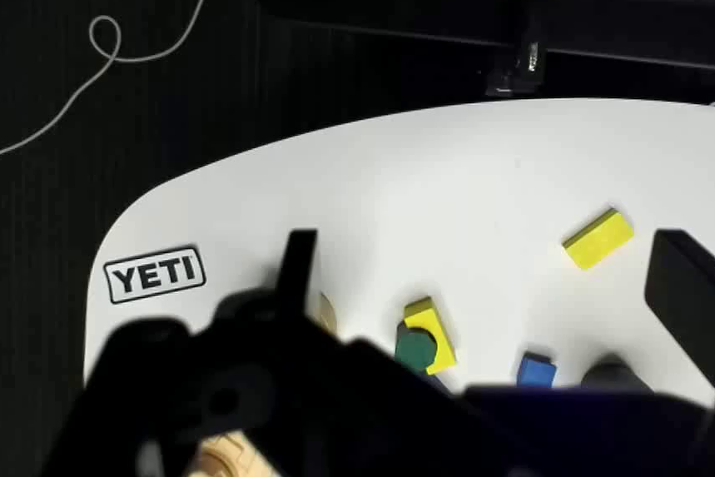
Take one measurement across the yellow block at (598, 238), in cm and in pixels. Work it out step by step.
Physical size ≈ 6.3 cm
Opposite edges: (571, 258), (626, 219)
Size in the image = sqrt((626 - 571)^2 + (258 - 219)^2) = 67 px
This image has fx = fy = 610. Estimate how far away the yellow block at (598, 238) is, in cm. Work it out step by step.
Depth = focal length * physical size / size in the image = 610 * 6.3 / 67 = 57.4 cm
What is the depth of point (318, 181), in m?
0.604
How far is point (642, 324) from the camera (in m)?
0.594
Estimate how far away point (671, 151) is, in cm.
57.2
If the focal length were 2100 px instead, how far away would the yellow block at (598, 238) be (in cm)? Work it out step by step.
Depth = focal length * physical size / size in the image = 2100 * 6.3 / 67 = 197.5 cm
